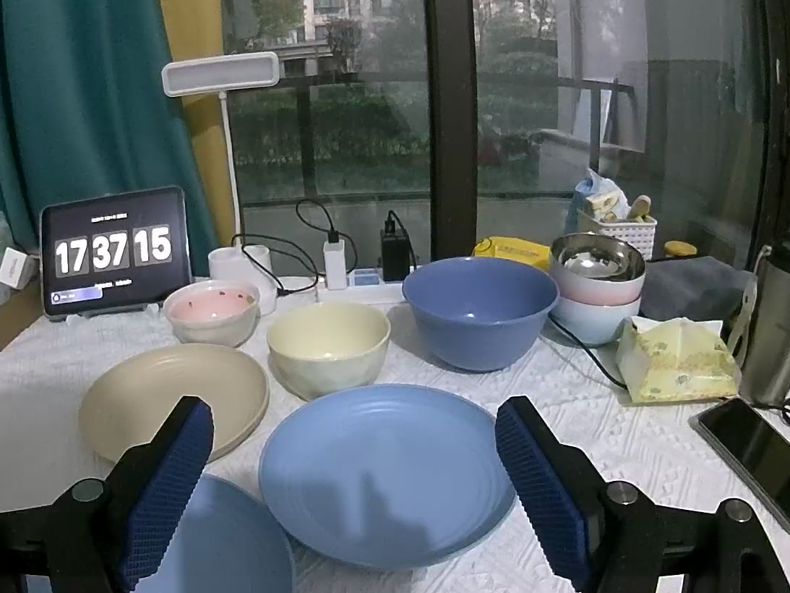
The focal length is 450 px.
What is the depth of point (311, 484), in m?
0.316
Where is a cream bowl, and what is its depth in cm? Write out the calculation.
Pixel: (308, 340)
Edges: (271, 363), (390, 329)
Span in the image = √((390 - 271)² + (363 - 329)²) = 124 px
Actual span ≈ 12.3 cm
Depth = focal length · actual span / span in the image = 450 · 12.3 / 124 = 44.6 cm
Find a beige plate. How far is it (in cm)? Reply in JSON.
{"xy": [124, 408], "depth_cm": 40.0}
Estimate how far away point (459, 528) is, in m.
0.269
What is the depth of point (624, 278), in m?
0.442
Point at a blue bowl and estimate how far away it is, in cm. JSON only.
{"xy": [486, 327], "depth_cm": 38.5}
